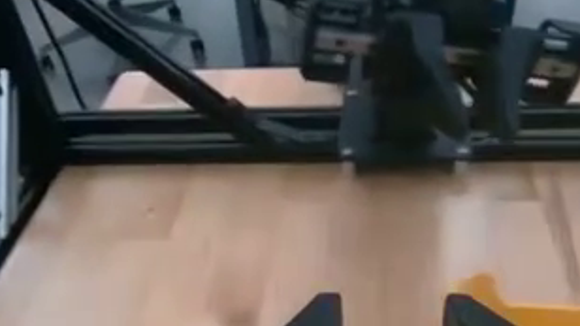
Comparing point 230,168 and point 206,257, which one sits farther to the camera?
point 230,168

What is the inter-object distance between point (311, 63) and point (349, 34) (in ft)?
0.096

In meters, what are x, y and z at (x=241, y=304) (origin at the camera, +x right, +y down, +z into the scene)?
(-0.039, 0.115, 0.493)

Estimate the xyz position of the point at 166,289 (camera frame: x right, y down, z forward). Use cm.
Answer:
(-10.4, 10.7, 51.8)

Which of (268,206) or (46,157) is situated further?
(46,157)

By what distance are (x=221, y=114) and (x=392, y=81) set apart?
27.8cm

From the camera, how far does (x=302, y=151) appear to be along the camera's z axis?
2.125 ft

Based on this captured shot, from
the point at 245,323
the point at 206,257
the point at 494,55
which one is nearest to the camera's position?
the point at 494,55

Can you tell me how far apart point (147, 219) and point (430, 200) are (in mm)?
272

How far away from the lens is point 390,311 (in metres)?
0.467

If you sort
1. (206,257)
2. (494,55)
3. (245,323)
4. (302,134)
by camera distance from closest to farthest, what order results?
1. (494,55)
2. (245,323)
3. (206,257)
4. (302,134)

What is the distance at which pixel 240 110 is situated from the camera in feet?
2.125

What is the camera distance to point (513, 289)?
1.554ft

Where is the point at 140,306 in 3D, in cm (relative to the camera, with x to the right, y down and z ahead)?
(-12.3, 11.8, 50.5)

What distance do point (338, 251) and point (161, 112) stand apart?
29.4 cm

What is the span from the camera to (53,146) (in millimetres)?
679

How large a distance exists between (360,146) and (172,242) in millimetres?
202

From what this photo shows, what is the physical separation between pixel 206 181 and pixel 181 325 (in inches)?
7.59

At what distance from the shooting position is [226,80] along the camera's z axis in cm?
81.3

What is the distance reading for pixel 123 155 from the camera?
0.683 m

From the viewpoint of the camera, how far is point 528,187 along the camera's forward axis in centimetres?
57.8

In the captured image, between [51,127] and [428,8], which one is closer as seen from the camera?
[428,8]

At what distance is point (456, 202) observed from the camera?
570mm
